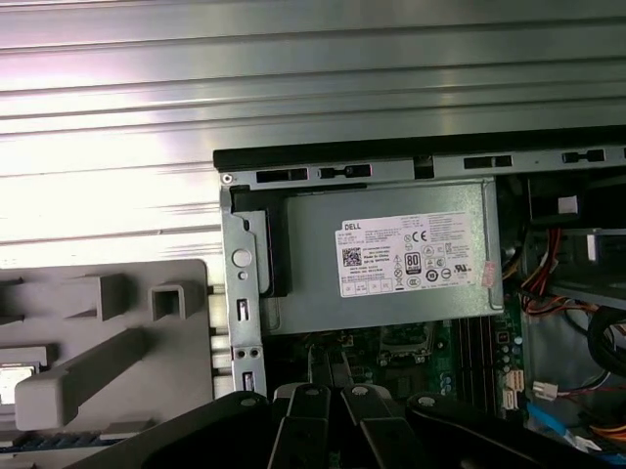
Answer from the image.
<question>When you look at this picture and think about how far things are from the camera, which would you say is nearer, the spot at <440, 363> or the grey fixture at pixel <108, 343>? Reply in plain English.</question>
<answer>Out of the spot at <440, 363> and the grey fixture at pixel <108, 343>, closest to the camera is the grey fixture at pixel <108, 343>.</answer>
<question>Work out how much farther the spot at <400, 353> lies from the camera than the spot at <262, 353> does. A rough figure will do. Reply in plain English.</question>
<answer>Along the depth axis, the spot at <400, 353> lies beyond the spot at <262, 353> by 16 cm.</answer>
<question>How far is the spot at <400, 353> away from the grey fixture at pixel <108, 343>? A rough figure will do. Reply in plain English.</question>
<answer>From the spot at <400, 353> to the grey fixture at pixel <108, 343> it is 25 cm.</answer>
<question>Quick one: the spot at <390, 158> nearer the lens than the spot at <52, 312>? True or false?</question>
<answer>true</answer>
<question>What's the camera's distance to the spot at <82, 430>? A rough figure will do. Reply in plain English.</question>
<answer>The estimated depth of the spot at <82, 430> from the camera is 36 cm.</answer>
